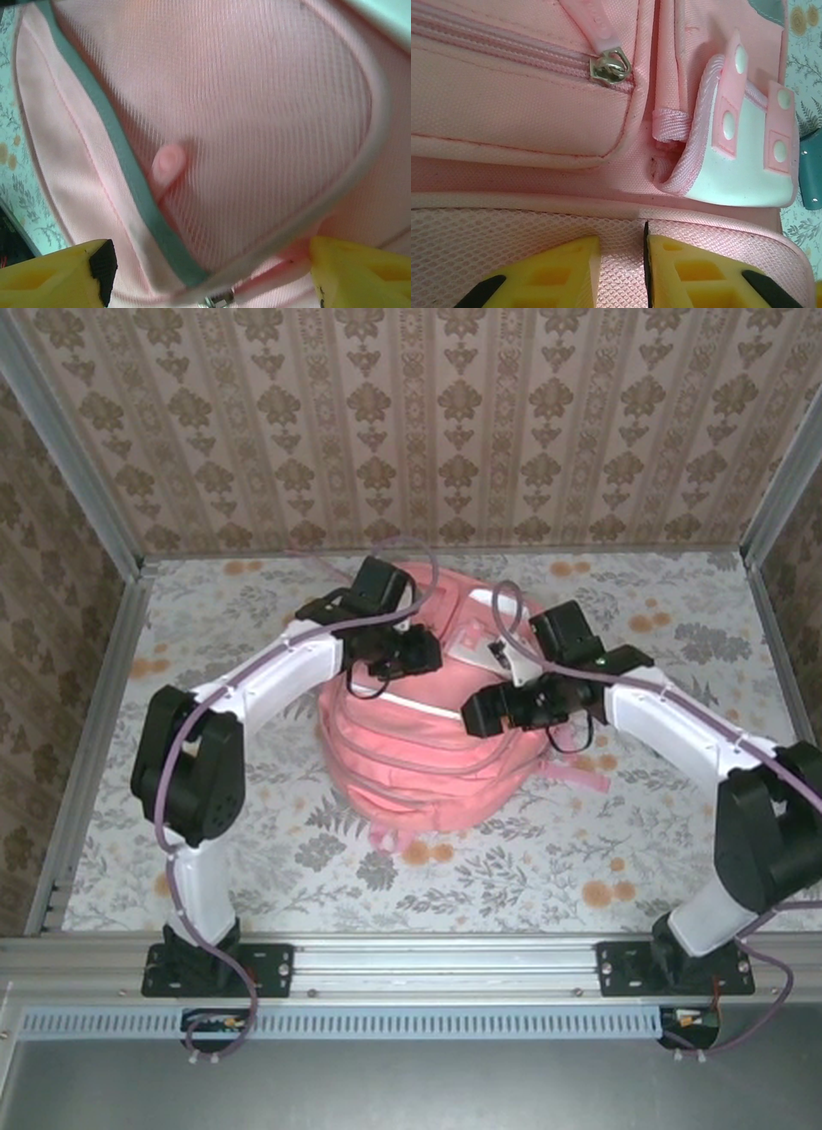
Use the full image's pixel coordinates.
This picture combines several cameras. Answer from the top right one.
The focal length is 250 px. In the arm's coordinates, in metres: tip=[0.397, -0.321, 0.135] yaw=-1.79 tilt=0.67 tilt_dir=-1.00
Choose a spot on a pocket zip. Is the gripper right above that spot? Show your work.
Pocket zip: pixel (610, 65)
Spot straight below the gripper: (622, 244)
Error right in the image ~ -0.003 m
Error up in the image ~ 0.068 m
Image right, in the arm's axes = (cos(yaw), sin(yaw)) = (cos(-1.79), sin(-1.79)) = (-0.217, -0.976)
Image up, in the arm's axes = (-sin(yaw), cos(yaw)) = (0.976, -0.217)
Move = error right * image right + error up * image up = -0.003 * (-0.217, -0.976) + 0.068 * (0.976, -0.217) = (0.067, -0.012) m
New position = tip + move = (0.397, -0.321) + (0.067, -0.012) = (0.464, -0.333) m
Distance to move = sqrt(0.067**2 + (-0.012)**2) = 0.068 m
Lined up (within 0.02 m)? 0.068 >= 0.02, so no
